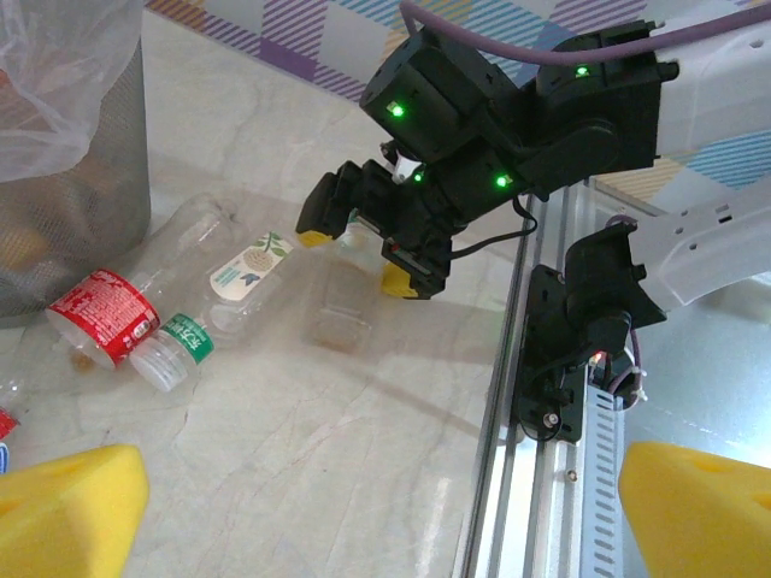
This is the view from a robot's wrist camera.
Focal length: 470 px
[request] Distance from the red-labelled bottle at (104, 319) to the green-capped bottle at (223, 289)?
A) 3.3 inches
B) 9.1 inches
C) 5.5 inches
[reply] A) 3.3 inches
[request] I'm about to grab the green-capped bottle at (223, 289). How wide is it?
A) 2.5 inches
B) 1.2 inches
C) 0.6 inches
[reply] A) 2.5 inches
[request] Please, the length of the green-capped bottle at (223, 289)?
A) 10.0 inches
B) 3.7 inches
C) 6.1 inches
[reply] C) 6.1 inches
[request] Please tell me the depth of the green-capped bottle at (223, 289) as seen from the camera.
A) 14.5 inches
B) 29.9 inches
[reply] A) 14.5 inches
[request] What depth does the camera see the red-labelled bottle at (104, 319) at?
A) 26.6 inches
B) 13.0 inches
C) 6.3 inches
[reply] B) 13.0 inches
